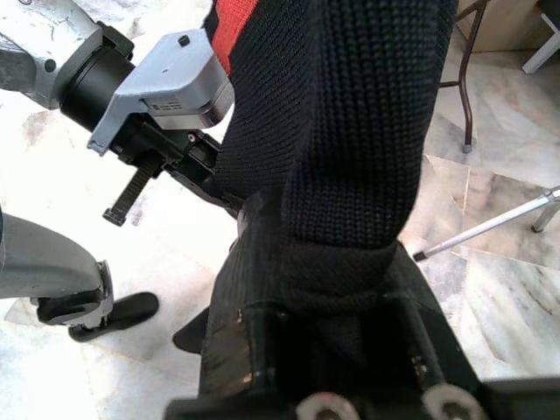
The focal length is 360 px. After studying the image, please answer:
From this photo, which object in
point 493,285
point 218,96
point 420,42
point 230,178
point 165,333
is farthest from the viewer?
point 493,285

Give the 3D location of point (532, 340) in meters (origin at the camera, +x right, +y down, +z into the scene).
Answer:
(0.681, 0.357, 0.934)

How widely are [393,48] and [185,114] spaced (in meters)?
0.136

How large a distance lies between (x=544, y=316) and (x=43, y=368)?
49.49 inches

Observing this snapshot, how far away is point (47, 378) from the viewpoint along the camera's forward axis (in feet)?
2.369

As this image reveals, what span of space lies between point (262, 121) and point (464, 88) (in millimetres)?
1268

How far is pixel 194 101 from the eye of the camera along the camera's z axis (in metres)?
0.166

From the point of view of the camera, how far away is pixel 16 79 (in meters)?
0.203

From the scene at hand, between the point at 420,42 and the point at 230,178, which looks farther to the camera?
the point at 230,178

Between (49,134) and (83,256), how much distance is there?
0.746m

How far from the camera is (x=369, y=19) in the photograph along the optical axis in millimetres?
61

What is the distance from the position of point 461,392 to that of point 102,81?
236 mm

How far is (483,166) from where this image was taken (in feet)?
3.808

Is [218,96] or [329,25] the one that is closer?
[329,25]

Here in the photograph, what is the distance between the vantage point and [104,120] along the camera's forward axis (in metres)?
0.202

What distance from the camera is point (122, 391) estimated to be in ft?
2.402

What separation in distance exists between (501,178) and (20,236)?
128.7cm

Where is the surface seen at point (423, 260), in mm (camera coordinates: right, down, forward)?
(406, 147, 978)

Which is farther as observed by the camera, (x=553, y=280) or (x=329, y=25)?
(x=553, y=280)

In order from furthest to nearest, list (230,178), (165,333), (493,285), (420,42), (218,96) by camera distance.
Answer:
(493,285) > (165,333) > (218,96) > (230,178) > (420,42)

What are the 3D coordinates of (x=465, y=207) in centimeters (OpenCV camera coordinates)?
(57.4, 0.0, 107.5)

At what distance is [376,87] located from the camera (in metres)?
0.065

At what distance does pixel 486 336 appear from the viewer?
91.9 cm
